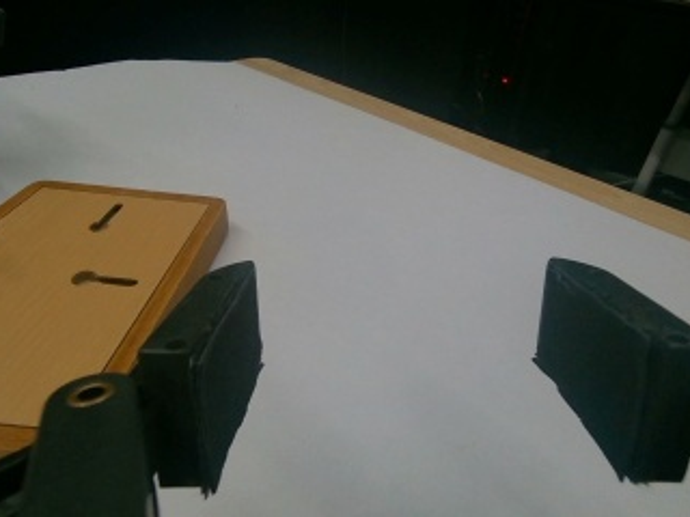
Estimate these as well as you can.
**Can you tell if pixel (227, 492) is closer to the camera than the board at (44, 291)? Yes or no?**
Yes

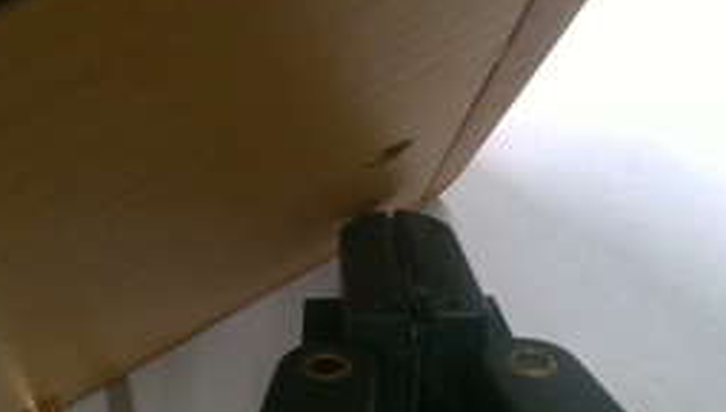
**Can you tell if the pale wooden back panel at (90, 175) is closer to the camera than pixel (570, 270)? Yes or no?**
Yes

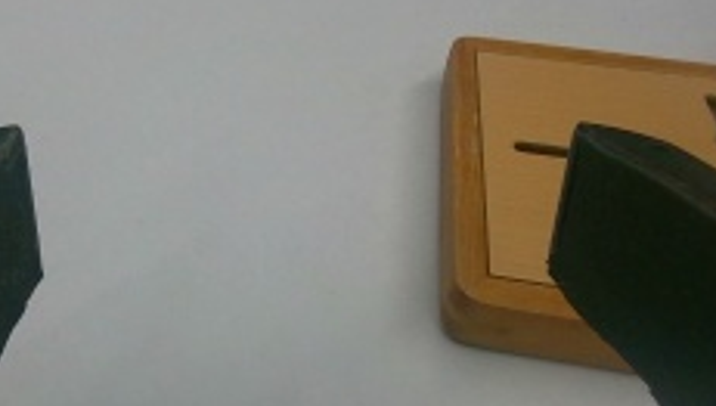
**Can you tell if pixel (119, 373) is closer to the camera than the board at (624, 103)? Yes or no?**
Yes

